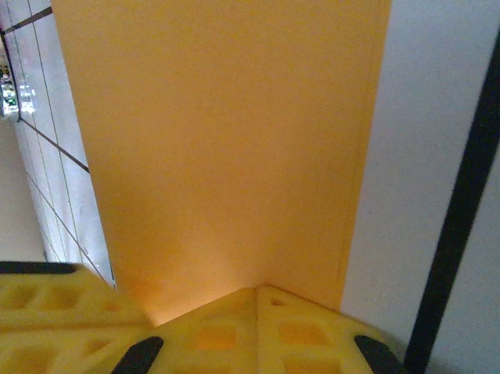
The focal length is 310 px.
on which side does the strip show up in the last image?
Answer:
right
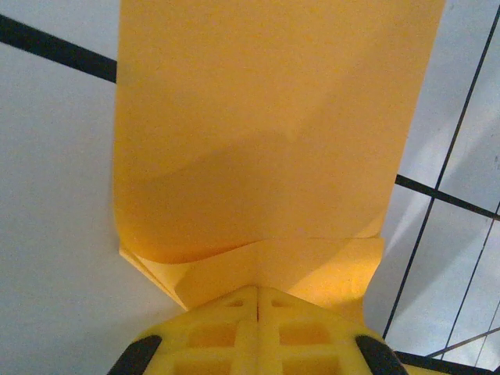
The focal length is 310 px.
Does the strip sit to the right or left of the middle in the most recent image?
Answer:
left
